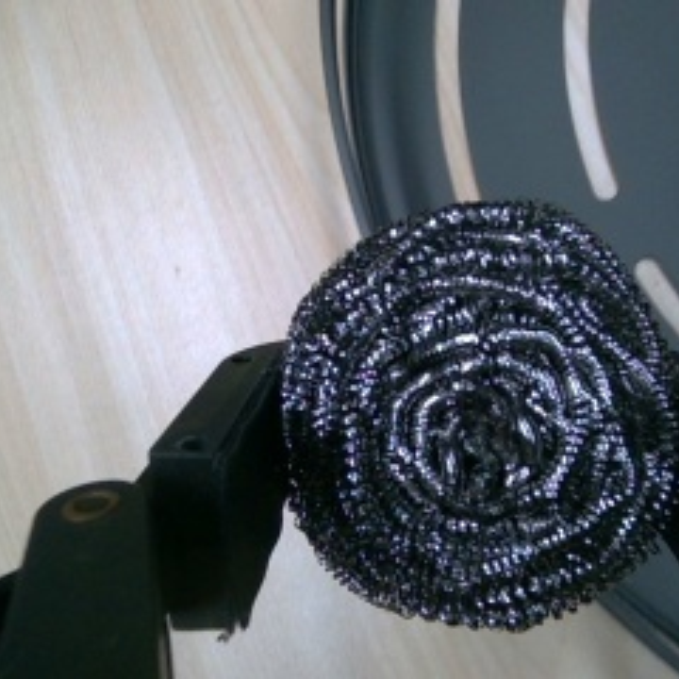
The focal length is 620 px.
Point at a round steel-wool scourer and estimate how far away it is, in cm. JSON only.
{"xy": [482, 377], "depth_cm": 6.9}
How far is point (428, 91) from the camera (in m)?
0.19
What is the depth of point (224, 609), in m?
0.07
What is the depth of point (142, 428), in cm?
19.7
